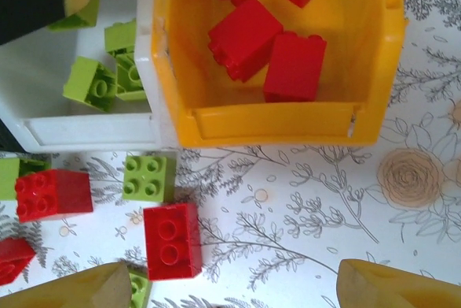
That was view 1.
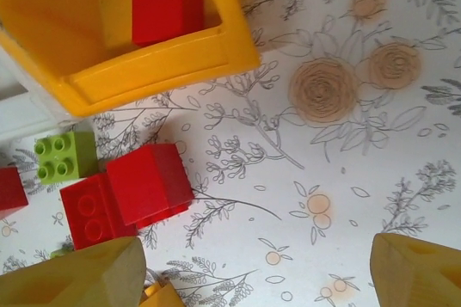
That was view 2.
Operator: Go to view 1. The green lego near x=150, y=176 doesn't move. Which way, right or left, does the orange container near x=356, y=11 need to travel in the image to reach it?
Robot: Left
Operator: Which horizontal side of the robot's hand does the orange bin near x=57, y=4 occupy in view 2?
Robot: Left
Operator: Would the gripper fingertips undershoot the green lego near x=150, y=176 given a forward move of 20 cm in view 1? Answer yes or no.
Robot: No
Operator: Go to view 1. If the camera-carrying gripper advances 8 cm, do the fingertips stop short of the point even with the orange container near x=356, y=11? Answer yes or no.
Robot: Yes
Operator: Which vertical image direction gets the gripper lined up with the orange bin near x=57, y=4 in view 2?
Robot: Up
